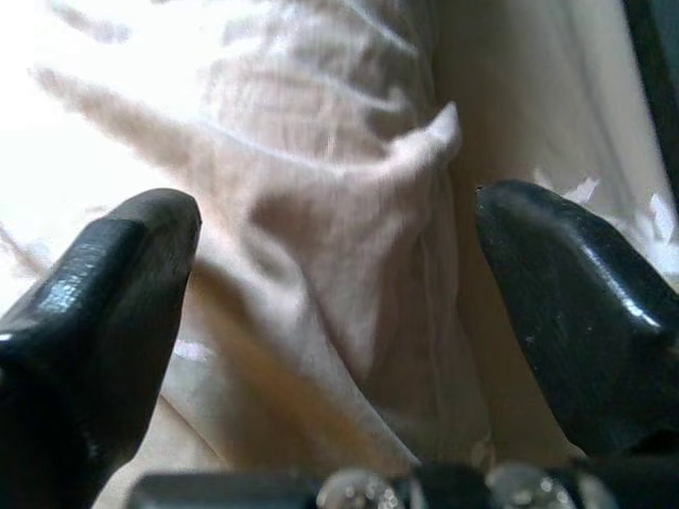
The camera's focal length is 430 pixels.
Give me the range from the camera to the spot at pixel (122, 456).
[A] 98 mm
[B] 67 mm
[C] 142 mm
[B] 67 mm

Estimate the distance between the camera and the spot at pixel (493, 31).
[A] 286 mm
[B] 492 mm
[A] 286 mm

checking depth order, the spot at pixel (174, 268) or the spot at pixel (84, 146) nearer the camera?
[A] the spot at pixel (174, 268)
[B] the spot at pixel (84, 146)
[A] the spot at pixel (174, 268)

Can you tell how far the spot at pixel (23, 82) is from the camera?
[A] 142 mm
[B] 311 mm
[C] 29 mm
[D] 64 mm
[A] 142 mm

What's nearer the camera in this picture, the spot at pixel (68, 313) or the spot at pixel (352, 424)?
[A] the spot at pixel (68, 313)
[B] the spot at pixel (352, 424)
[A] the spot at pixel (68, 313)

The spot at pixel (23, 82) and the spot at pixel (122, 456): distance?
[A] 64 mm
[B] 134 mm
[B] 134 mm

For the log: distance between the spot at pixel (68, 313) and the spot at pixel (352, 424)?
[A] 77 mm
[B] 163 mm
[A] 77 mm

